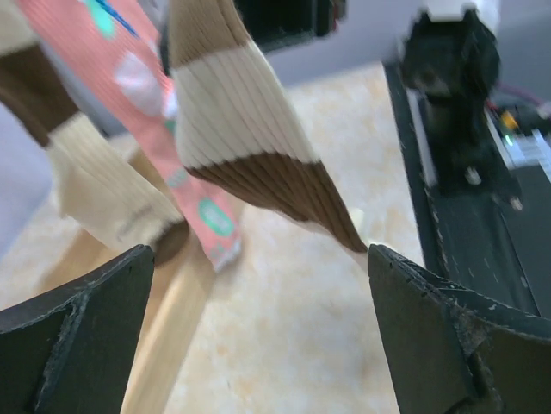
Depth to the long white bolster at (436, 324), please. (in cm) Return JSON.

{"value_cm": null}

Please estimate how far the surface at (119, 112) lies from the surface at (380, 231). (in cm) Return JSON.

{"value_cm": 29.8}

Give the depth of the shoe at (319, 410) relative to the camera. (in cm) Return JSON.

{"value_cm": null}

